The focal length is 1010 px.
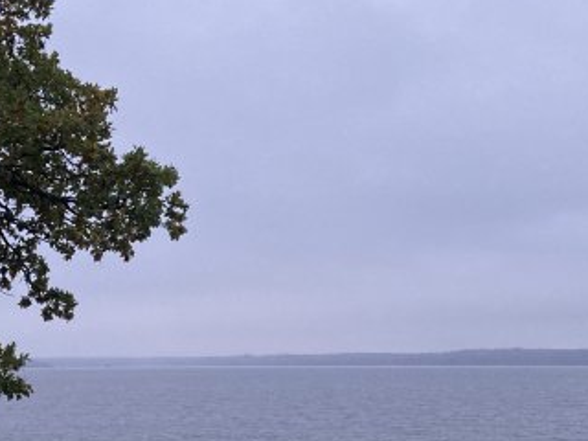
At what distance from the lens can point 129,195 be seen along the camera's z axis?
1152 cm

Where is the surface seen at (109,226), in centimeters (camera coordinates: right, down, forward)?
(-209, 8, 1154)

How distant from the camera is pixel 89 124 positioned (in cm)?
1160

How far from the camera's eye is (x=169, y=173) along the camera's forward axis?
38.3 feet

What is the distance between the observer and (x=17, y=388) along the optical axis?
1214cm

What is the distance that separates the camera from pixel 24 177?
11.7 metres

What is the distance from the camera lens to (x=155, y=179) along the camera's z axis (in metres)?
11.6

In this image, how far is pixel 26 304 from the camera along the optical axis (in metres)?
13.0

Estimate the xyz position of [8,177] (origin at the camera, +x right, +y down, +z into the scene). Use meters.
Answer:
(-3.22, -0.48, 11.56)

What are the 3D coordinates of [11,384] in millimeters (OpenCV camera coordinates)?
(-3365, 1970, 12063)

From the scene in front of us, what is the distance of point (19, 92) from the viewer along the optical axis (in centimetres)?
1148

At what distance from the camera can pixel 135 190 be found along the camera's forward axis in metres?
11.5
